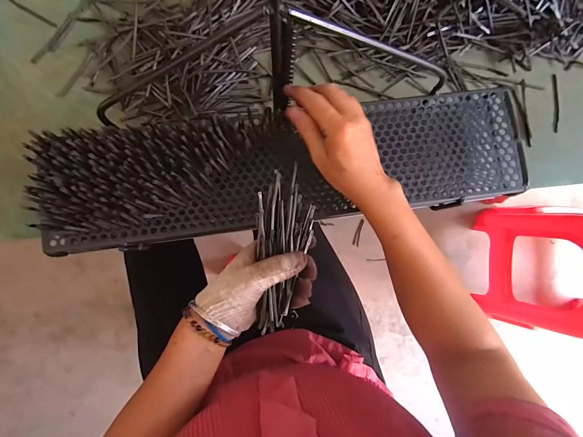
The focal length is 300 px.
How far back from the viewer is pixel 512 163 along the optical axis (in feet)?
1.271

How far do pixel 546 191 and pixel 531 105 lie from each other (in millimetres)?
994

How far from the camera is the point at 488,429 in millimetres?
232

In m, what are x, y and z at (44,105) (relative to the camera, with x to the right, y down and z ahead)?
(-0.372, -0.171, 0.450)

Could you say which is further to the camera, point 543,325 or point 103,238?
point 543,325

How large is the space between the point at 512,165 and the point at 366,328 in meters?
0.317

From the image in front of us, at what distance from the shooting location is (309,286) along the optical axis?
1.074 feet

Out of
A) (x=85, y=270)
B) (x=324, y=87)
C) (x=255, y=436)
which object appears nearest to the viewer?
(x=255, y=436)

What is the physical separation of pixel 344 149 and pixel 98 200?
270mm

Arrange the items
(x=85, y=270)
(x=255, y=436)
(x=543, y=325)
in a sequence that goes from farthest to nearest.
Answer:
(x=85, y=270) > (x=543, y=325) > (x=255, y=436)

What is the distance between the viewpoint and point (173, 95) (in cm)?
44.2

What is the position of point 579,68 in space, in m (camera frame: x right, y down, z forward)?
(0.472, -0.246, 0.488)

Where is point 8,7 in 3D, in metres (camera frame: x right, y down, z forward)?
(-0.425, -0.317, 0.449)

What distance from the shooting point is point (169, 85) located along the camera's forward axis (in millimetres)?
442

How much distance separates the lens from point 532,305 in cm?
88.8

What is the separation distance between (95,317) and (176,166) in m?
0.951

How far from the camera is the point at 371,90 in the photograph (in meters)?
0.463

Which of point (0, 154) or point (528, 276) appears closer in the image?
point (0, 154)

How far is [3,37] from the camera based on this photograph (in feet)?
1.476

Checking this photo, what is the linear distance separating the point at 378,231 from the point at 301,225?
0.277 ft

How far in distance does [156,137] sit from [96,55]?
240mm

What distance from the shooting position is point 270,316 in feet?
1.067

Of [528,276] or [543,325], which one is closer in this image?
[543,325]
